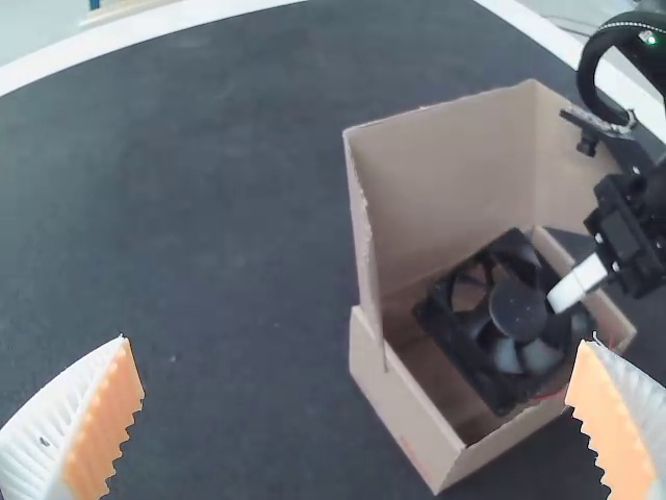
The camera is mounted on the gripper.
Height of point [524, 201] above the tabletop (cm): 11.8
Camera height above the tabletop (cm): 40.2
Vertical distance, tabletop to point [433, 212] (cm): 13.7
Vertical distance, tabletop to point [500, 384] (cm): 8.9
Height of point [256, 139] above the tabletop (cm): 0.0
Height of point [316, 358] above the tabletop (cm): 0.0
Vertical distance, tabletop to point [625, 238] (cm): 20.1
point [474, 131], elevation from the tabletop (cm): 18.5
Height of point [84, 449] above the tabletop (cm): 30.6
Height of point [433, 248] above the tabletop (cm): 10.8
